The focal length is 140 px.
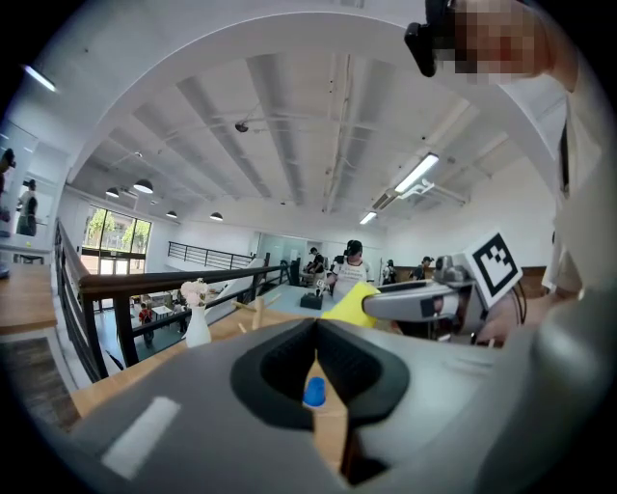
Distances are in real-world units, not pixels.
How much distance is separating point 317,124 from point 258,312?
311.7cm

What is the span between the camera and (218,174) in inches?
173.22

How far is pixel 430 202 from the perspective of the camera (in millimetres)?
3166

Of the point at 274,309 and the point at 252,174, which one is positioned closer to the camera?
the point at 274,309

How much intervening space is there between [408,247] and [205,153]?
6.92 meters

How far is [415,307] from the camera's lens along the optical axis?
0.12m

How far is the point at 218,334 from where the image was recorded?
1.947 ft

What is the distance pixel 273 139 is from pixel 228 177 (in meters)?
3.06

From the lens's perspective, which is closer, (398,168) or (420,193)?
(420,193)

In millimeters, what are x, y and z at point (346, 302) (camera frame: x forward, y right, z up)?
(178, 45, -74)

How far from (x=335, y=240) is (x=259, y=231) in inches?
125.85

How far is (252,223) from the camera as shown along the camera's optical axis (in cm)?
590.2

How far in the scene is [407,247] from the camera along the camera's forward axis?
14.163 feet

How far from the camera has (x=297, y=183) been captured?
15.155ft

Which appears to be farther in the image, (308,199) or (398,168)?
(308,199)

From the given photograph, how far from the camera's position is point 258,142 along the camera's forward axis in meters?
2.96

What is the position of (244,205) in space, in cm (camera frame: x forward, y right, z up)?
(597.0, -299.7, 175.9)

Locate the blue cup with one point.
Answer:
[315,391]
